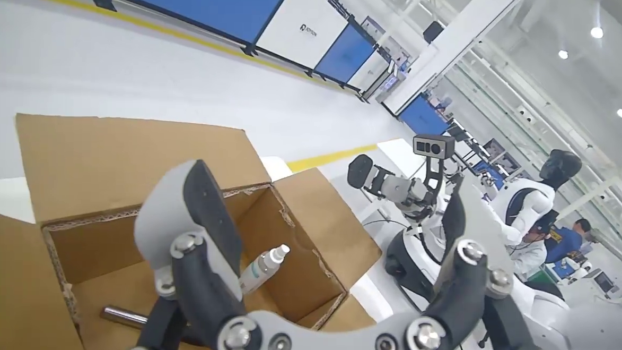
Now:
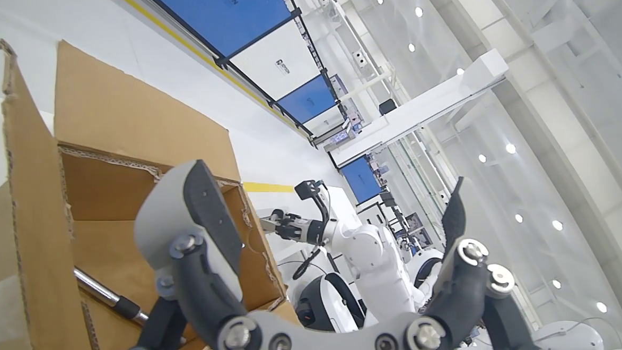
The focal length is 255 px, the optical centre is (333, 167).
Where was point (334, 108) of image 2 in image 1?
[375, 54]
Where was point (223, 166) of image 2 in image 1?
[246, 171]
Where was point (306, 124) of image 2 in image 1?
[350, 81]
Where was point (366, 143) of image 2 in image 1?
[419, 80]
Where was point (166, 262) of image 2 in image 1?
on the gripper
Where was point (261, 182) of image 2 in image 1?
[321, 155]
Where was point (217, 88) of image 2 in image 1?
[253, 77]
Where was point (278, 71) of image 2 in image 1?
[305, 38]
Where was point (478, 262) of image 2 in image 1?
on the gripper
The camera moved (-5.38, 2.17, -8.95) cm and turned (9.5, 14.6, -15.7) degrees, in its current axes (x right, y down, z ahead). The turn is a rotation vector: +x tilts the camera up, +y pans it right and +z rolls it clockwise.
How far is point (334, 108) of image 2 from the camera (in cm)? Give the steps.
In image 1: (375, 54)
Lens distortion: small
With the camera's turn undone = (375, 54) rotated by (-9.5, -14.6, 15.7) degrees = (331, 109)
Disparity in x = 331 - 334 = -3 px, too small to triangulate
Depth by eye ≈ 523.9 cm
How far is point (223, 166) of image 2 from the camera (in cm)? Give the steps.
In image 1: (246, 171)
Lens distortion: small
With the camera's turn undone = (246, 171) rotated by (-9.5, -14.6, 15.7) degrees = (160, 180)
Disparity in x = 160 - 223 = -63 px
Pixels from centre = 160 - 333 = -173 px
Depth = (focal length * move right - pixels from centre * move ahead) / disparity = (255 * (-5.38) - (-173) * (-8.95)) / (-63) = (-1371.9 - 1548.35) / (-63) = -2920.25 / (-63) = 46.4 cm
